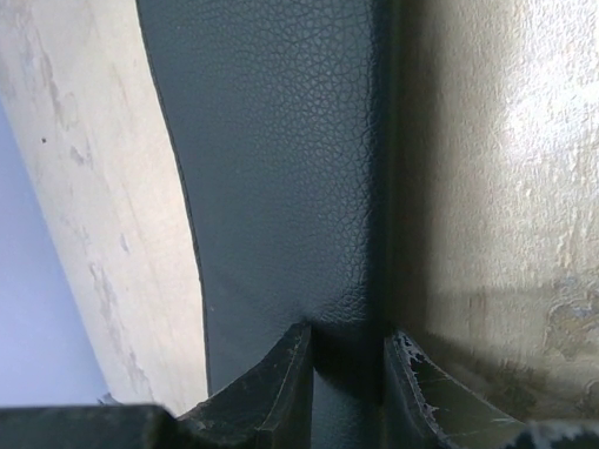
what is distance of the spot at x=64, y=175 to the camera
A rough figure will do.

about 50 centimetres

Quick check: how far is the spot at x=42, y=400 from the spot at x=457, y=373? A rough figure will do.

about 69 centimetres

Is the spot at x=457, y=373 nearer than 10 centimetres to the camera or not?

no

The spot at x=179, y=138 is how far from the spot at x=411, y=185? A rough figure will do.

about 9 centimetres

